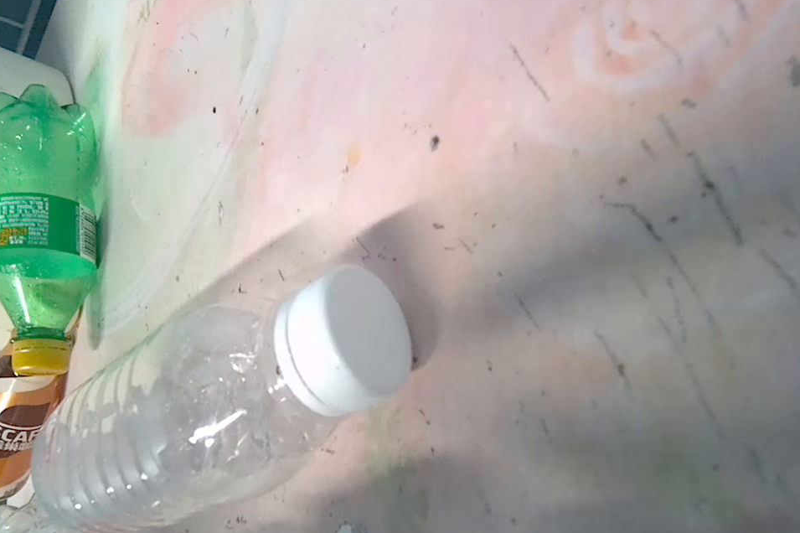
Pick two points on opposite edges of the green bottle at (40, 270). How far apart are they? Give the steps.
Actual size ~ 16.3 cm
Opposite edges: (40, 85), (40, 374)
Size in pixels = 374 - 85 = 289 px
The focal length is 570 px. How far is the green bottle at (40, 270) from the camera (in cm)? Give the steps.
Depth = focal length * actual size / size in pixels = 570 * 16.3 / 289 = 32.1 cm
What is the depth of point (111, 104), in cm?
35.6
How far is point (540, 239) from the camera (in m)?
0.119
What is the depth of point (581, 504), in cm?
10.9
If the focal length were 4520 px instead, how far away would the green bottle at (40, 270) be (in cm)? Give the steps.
Depth = focal length * actual size / size in pixels = 4520 * 16.3 / 289 = 254.9 cm
